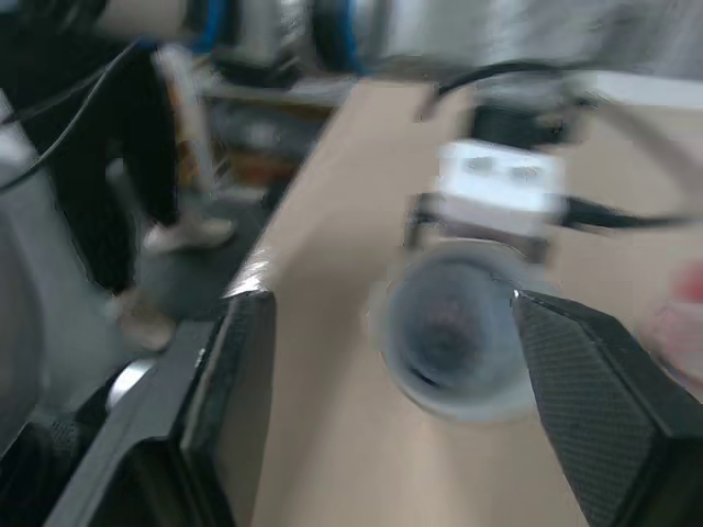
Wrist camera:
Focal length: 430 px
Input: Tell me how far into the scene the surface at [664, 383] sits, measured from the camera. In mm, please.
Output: 63 millimetres, roughly.
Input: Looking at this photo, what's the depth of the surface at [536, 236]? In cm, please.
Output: The surface at [536, 236] sits about 20.7 centimetres away.
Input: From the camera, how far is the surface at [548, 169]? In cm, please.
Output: That's 20.8 centimetres.
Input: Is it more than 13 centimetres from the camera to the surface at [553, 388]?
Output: No.
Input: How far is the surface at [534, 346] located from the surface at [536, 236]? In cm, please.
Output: roughly 12.8 centimetres
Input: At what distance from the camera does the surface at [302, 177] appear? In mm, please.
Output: I'd say 453 millimetres.
